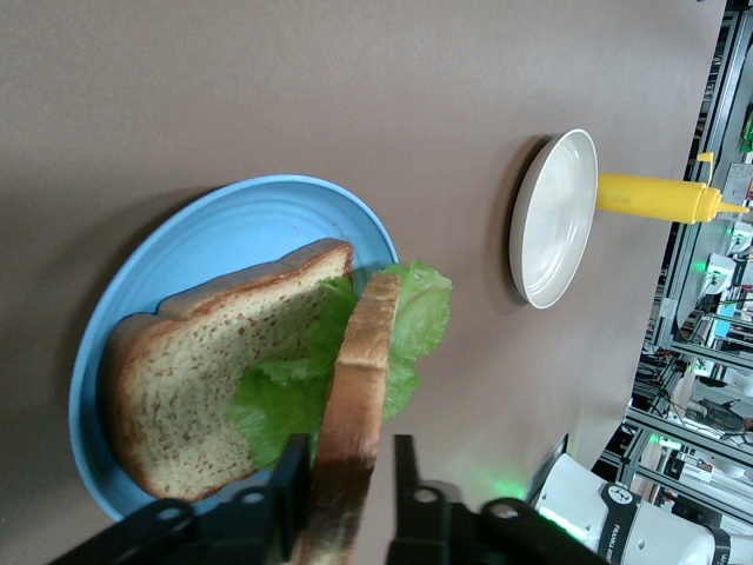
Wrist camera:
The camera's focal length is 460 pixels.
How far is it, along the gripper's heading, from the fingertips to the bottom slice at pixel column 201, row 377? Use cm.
Roughly 5.6 centimetres.
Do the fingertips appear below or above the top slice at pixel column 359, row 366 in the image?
The fingertips appear below the top slice at pixel column 359, row 366 in the image.
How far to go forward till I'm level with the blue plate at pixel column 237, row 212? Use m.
Estimated 0.071 metres.
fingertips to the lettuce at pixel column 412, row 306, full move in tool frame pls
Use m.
In gripper coordinates, the offset from the fingertips to the lettuce at pixel column 412, row 306 is 0.029 metres to the right, 0.042 metres up and 0.110 metres forward.
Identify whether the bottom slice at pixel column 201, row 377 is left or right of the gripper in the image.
Left, I think.
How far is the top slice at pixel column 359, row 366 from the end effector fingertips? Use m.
I estimate 0.034 metres.
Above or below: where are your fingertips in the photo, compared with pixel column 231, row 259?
In the photo, the fingertips are below pixel column 231, row 259.
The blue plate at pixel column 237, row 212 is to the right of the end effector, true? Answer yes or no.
No.
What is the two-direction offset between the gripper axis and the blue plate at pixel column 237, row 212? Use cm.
Move the gripper 6.1 centimetres to the left and 9.4 centimetres up.
